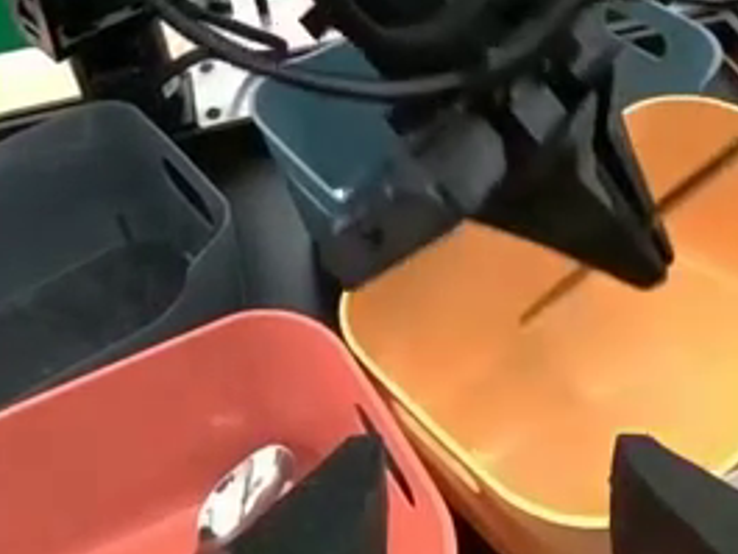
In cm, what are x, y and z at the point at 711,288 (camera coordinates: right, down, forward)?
(16.0, 0.5, 41.9)

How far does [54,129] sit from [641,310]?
0.295 m

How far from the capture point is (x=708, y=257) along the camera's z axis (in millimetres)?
425

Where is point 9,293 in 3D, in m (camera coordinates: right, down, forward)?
(-0.186, 0.009, 0.480)

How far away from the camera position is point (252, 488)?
34.9 cm

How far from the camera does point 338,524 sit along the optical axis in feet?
0.260

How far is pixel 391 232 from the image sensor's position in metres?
0.245

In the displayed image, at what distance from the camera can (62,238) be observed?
1.589 ft

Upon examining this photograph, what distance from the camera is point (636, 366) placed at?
393mm

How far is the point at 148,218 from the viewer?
1.583 ft

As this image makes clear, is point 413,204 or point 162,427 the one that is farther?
point 162,427

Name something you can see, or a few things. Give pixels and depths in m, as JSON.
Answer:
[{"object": "yellow bin", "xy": [711, 321], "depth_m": 0.405}]

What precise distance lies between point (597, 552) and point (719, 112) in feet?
0.691

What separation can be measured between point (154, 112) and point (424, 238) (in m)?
0.329

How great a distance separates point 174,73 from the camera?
528mm

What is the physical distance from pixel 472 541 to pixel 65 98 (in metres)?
0.410

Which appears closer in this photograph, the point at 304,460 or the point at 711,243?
the point at 304,460

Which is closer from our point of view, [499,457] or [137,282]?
[499,457]
